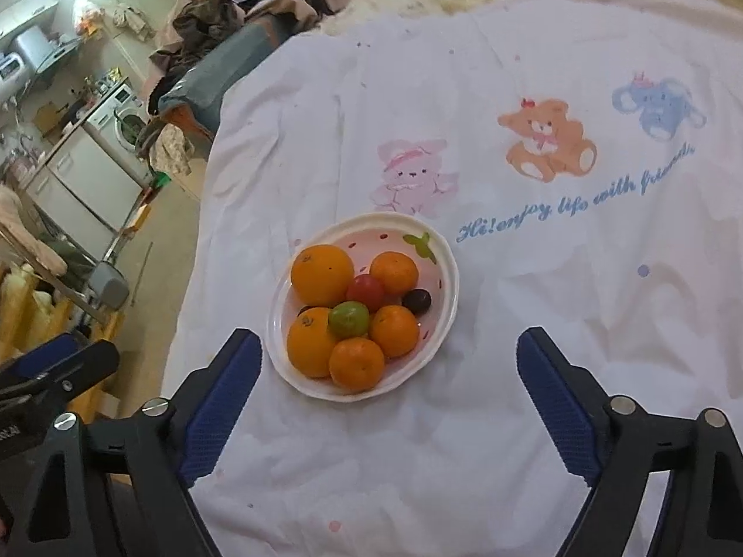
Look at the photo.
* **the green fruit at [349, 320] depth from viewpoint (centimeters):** 27.6
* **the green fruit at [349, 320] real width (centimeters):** 3.4
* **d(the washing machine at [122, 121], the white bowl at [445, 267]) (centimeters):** 293.1
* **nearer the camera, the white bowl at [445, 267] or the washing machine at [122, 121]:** white bowl
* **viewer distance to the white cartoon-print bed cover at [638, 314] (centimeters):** 22.2
